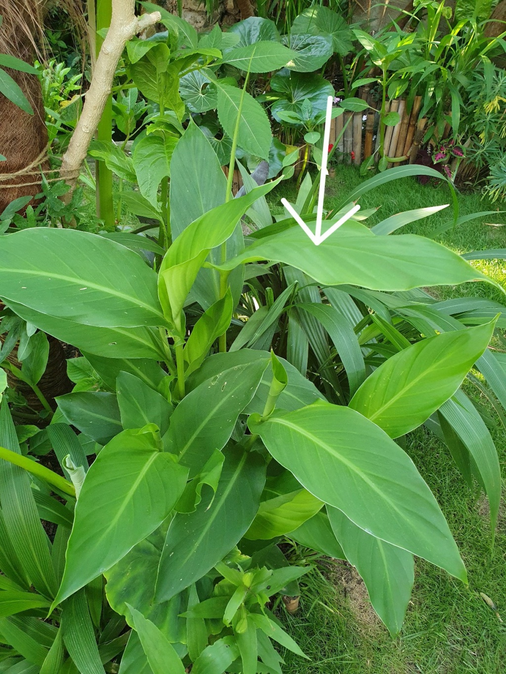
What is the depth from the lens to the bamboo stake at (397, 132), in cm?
252.5
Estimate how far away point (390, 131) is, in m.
2.53
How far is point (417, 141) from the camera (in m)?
2.51
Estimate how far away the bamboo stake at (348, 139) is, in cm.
263.1
